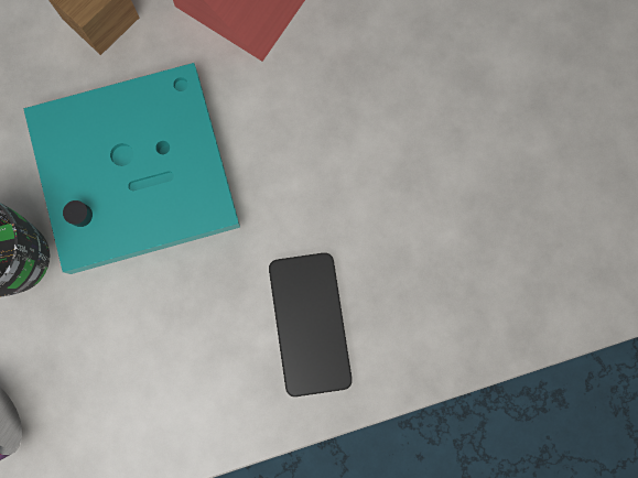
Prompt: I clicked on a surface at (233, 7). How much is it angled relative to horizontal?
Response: 40°

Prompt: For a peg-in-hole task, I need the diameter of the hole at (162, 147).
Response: 1.6 cm

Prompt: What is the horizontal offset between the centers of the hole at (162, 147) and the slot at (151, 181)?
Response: 3.9 cm

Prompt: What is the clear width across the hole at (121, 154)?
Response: 2.5 cm

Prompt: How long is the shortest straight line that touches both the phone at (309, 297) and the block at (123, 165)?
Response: 5.2 cm

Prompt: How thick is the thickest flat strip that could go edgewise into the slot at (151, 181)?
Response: 1.1 cm

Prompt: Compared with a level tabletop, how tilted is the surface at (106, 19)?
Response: 90°

